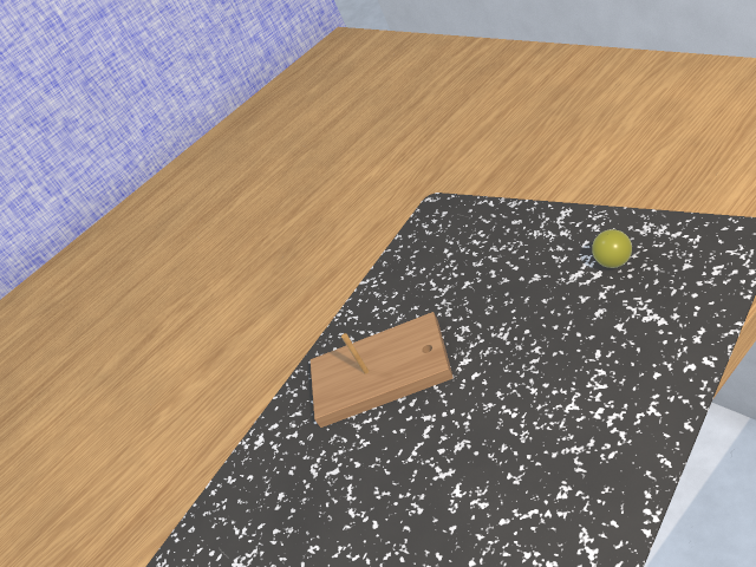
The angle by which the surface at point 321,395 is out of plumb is 90°.
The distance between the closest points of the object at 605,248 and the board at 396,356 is 121 millimeters.
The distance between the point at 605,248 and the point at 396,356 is 164 millimeters.
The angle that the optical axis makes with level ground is 38°.
